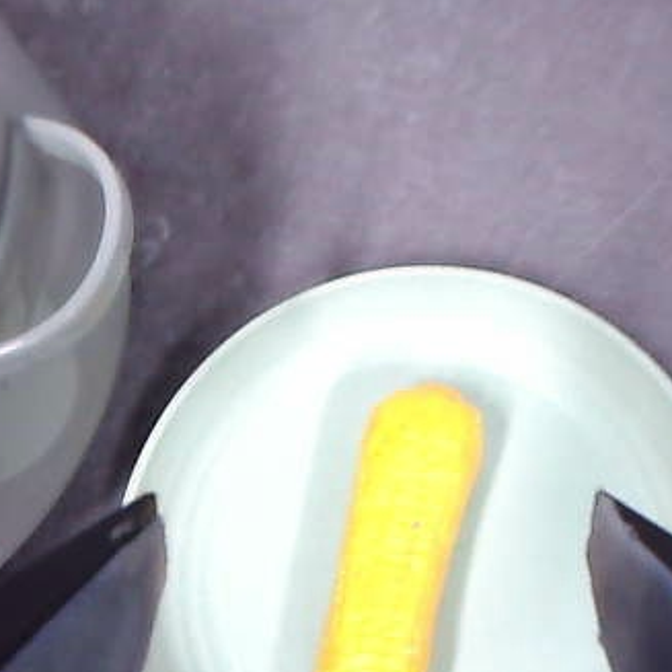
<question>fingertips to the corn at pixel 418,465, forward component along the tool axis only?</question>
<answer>14.2 cm</answer>
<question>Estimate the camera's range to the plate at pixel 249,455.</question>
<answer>33.3 cm</answer>
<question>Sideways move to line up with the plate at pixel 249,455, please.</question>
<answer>left 4.6 cm</answer>
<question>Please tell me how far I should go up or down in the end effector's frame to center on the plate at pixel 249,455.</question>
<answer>down 8.7 cm</answer>
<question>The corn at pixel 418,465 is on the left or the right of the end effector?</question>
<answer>right</answer>
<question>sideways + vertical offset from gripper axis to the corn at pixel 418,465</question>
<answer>right 1.3 cm, down 7.1 cm</answer>
